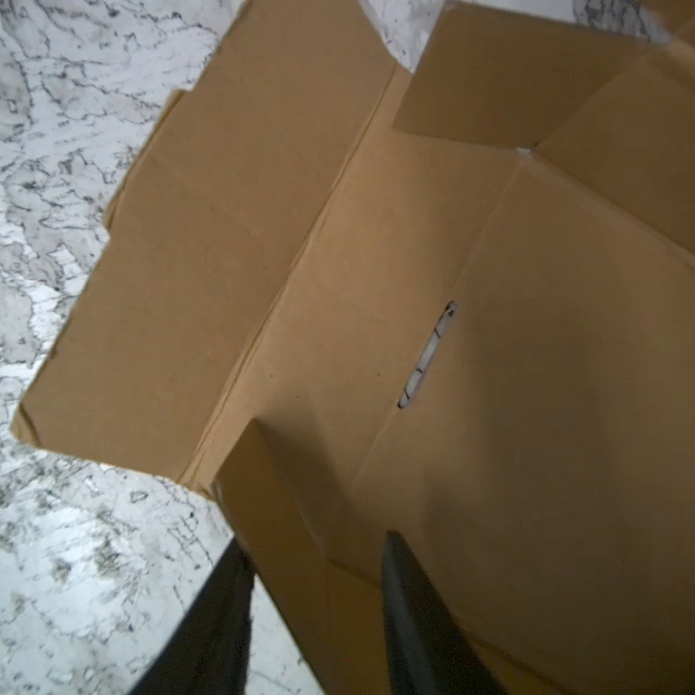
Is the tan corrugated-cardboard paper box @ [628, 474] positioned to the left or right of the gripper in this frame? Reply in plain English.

Right, that's it.

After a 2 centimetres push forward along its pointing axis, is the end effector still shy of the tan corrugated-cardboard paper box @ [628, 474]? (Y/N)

Y.

